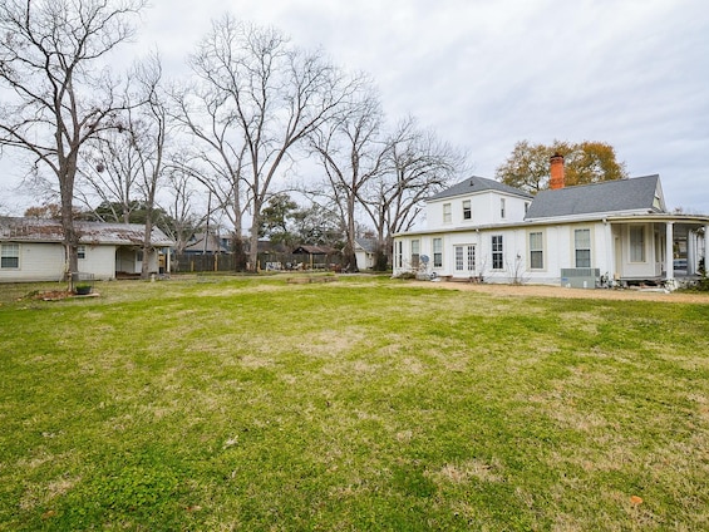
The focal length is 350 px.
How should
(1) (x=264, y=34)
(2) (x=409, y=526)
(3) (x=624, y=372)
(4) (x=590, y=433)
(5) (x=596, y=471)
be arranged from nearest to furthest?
1. (2) (x=409, y=526)
2. (5) (x=596, y=471)
3. (4) (x=590, y=433)
4. (3) (x=624, y=372)
5. (1) (x=264, y=34)

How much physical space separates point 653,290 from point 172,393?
15054 millimetres

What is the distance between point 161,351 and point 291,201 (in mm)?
44576

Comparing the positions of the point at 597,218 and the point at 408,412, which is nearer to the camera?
the point at 408,412

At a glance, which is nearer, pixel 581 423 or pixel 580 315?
pixel 581 423

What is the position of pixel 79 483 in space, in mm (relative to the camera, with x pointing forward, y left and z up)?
(2374, 1801, -1433)

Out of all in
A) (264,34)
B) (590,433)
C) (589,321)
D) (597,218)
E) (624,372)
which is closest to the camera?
(590,433)

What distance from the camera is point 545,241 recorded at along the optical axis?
14.6 metres

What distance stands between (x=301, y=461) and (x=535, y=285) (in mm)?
14492

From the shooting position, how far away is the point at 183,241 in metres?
43.2

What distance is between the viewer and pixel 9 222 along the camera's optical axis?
747 inches

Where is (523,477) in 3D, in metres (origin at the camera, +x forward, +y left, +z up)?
(2.25, -1.14, -1.42)

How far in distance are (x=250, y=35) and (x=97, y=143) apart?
13.6 meters

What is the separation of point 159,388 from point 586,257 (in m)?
15.1

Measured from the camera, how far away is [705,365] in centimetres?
414

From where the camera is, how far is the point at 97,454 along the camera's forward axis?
272 cm

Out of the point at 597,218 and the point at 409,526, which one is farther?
the point at 597,218

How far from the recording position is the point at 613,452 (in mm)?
2503

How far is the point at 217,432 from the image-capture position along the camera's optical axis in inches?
118

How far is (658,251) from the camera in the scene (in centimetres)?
1412

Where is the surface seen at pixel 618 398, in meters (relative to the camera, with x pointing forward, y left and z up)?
(3.37, -2.69, -1.35)

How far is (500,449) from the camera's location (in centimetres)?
258

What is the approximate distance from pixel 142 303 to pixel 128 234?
14882mm
